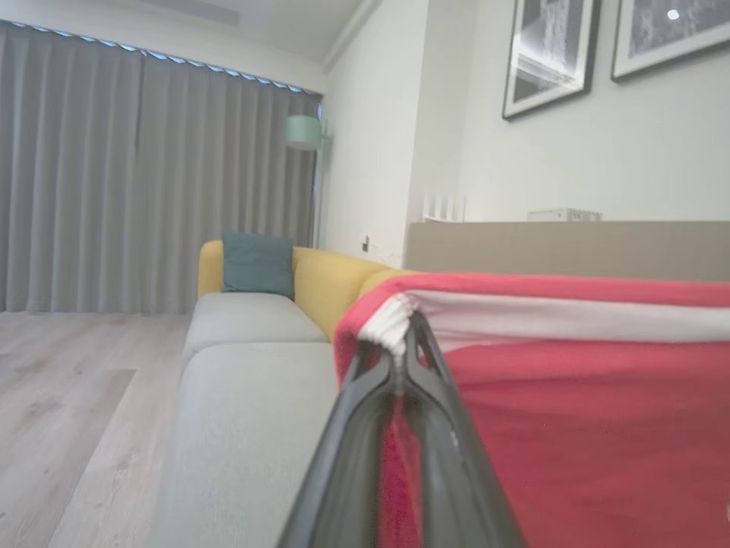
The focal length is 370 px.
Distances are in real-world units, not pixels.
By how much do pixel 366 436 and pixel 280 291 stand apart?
8.384 feet

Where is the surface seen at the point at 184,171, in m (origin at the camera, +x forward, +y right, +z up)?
(3.230, -1.498, 0.850)

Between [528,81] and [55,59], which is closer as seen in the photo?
[528,81]

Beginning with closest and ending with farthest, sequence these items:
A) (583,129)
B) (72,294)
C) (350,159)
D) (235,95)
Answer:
(583,129) → (350,159) → (72,294) → (235,95)

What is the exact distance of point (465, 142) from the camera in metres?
1.893

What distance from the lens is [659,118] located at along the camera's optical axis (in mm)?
1006

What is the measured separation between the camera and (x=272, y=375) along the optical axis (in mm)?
1073

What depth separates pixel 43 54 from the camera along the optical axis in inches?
110.89

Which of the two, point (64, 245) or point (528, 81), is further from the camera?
point (64, 245)

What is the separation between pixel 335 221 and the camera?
2.924 metres

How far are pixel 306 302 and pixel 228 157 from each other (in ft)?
5.936

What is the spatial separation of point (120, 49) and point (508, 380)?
389.3cm

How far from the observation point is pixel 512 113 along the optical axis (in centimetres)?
154.8

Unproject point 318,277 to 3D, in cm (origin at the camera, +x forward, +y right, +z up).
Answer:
(207.5, -25.1, -2.1)

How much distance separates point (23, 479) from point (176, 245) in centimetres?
241.3

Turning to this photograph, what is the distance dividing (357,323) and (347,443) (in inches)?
1.27

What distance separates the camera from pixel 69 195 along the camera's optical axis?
9.646ft

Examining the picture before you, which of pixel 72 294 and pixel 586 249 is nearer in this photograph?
pixel 586 249

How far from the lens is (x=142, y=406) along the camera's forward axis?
62.35 inches

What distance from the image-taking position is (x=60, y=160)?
290.1 centimetres

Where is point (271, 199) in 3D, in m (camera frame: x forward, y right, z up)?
(3.520, -0.856, 0.678)

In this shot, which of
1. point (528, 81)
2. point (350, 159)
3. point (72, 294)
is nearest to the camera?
point (528, 81)

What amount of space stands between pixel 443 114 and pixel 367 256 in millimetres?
897
